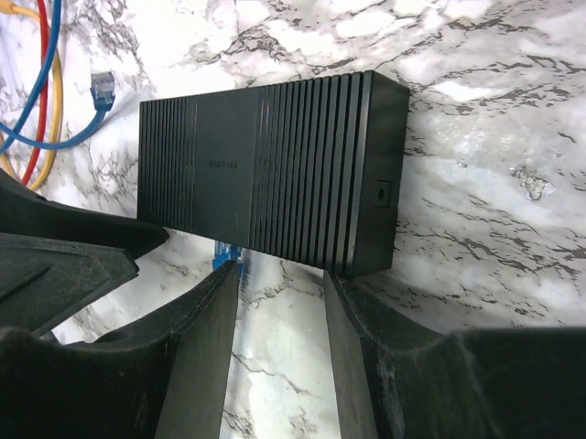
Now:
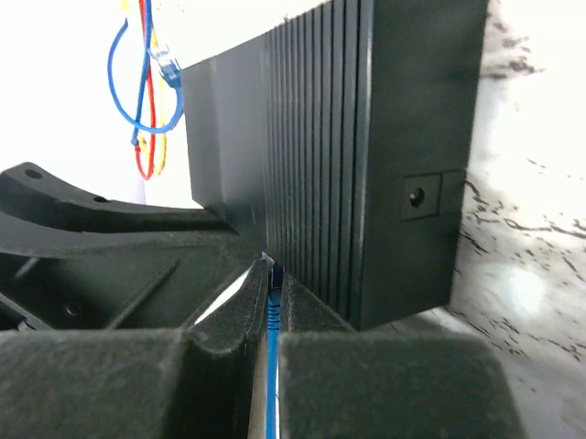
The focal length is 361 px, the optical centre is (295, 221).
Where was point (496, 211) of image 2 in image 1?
[405, 226]
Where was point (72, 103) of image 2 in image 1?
out of view
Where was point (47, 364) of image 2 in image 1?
on the gripper
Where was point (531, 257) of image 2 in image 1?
[423, 251]
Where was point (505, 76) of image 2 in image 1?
[412, 154]
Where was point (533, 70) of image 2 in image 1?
[425, 154]
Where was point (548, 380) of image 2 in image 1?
[431, 318]
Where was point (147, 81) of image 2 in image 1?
[41, 94]
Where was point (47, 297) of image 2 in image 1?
out of view
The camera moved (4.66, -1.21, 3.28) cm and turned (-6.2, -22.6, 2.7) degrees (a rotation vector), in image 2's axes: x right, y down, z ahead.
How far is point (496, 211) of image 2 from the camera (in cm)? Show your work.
Match in image 1: (405, 226)
Lens distortion: small
Without the rotation = (405, 226) rotated by (6.2, 22.6, -2.7) degrees = (594, 172)
Parallax in x = 594 - 496 = 98 px
Pixels from centre = 594 - 295 = 299 px
Depth = (focal length * move right - pixels from centre * move ahead) / parallax = (361 * 4.66 - 299 * 3.28) / 98 = (1682.26 - 980.72) / 98 = 701.54 / 98 = 7.2 cm
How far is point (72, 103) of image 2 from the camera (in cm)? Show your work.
Match in image 1: out of view, so can't triangulate
Estimated depth ≈ 54.7 cm
